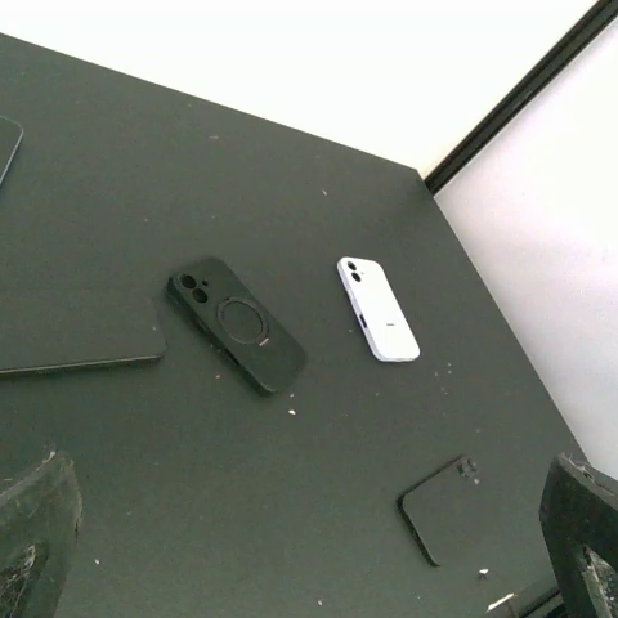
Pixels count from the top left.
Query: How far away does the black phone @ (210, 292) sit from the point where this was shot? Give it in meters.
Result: Close to 0.492 m.
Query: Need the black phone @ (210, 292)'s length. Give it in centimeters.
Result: It's about 15.1 cm long.
